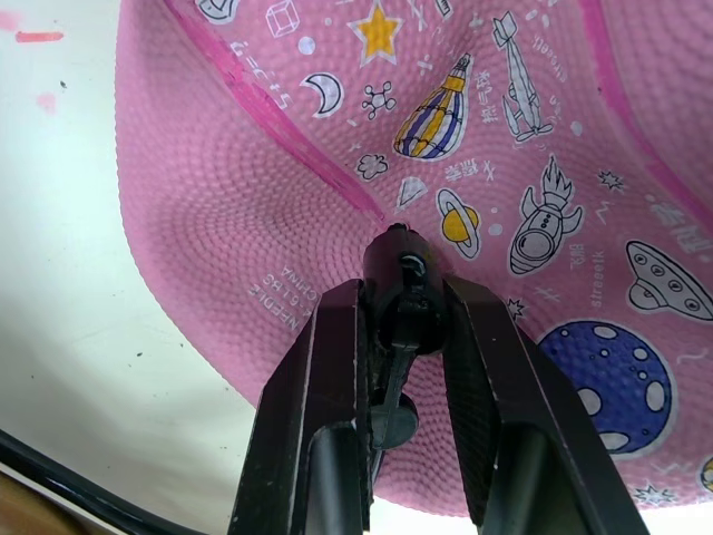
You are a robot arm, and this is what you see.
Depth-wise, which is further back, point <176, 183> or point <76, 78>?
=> point <76, 78>
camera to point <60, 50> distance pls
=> approx. 15.6 centimeters
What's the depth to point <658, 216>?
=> approx. 8.7 centimeters
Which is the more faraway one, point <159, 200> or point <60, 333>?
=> point <60, 333>
